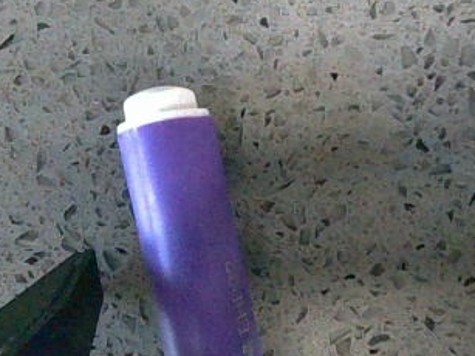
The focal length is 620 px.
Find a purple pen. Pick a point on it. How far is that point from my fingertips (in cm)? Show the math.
Where the fingertips would meet: at (341, 278), depth ≈ 10.2 cm
Purple pen: at (169, 140), depth ≈ 9.3 cm
Forward = object depth − fingertip depth = 9.3 − 10.2 = -0.9 cm
Right of the fingertips ≈ -2.7 cm
Down from the fingertips ≈ -2.3 cm
Total distance = √(forward² + right² + down²) = √((-0.9)² + (-2.7)² + (-2.3)²) = 3.7 cm
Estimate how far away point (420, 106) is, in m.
0.106
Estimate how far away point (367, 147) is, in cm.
10.6
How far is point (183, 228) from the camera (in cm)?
9.3
